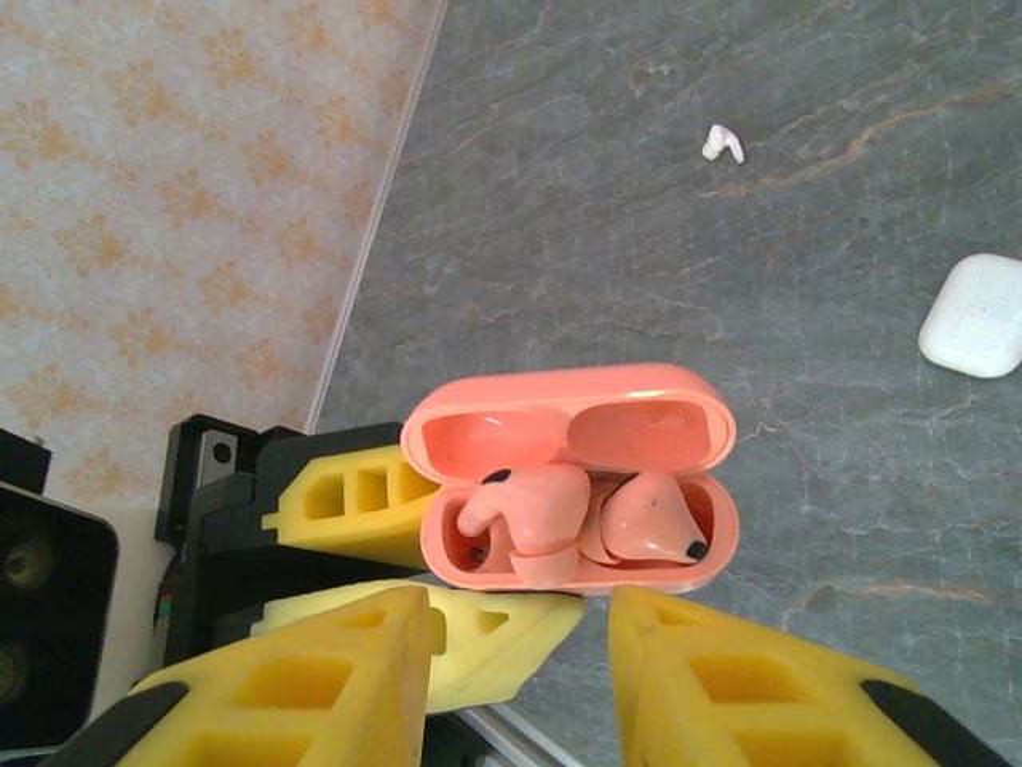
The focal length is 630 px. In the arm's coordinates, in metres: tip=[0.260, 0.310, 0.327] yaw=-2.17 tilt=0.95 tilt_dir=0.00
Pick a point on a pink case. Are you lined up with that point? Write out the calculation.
Pink case: pixel (623, 419)
Where the gripper would land, going straight down: (591, 605)
Offset right in the picture ≈ 0.009 m
Offset up in the picture ≈ 0.031 m
Picture right, in the arm's axes = (cos(yaw), sin(yaw)) = (cos(-2.17), sin(-2.17)) = (-0.564, -0.826)
Picture up, in the arm's axes = (-sin(yaw), cos(yaw)) = (0.826, -0.564)
Move = offset right * picture right + offset up * picture up = 0.009 * (-0.564, -0.826) + 0.031 * (0.826, -0.564) = (0.021, -0.025) m
Goal = tip + move = (0.260, 0.310) + (0.021, -0.025) = (0.281, 0.285) m
Length of the move = sqrt(0.021^2 + (-0.025)^2) = 0.033 m
Lined up (within 0.02 m)? 0.033 >= 0.02, so no
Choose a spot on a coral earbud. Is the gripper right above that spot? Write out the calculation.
Coral earbud: pixel (647, 523)
Where the gripper would land, going straight down: (591, 605)
Offset right in the picture ≈ 0.012 m
Offset up in the picture ≈ 0.013 m
Picture right, in the arm's axes = (cos(yaw), sin(yaw)) = (cos(-2.17), sin(-2.17)) = (-0.564, -0.826)
Picture up, in the arm's axes = (-sin(yaw), cos(yaw)) = (0.826, -0.564)
Move = offset right * picture right + offset up * picture up = 0.012 * (-0.564, -0.826) + 0.013 * (0.826, -0.564) = (0.004, -0.017) m
Goal = tip + move = (0.260, 0.310) + (0.004, -0.017) = (0.264, 0.293) m
Length of the move = sqrt(0.004^2 + (-0.017)^2) = 0.017 m
Lined up (within 0.02 m)? 0.017 < 0.02, so yes
